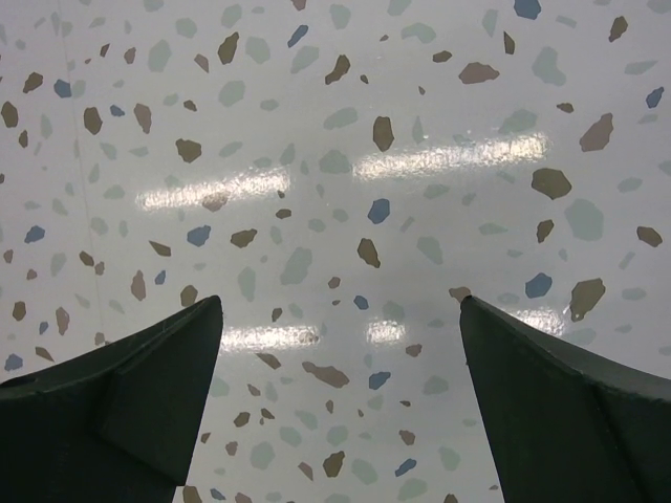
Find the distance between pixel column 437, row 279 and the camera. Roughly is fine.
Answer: ~24 cm
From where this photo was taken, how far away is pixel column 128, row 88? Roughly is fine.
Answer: ~28 cm
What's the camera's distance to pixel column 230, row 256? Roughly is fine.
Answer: ~27 cm
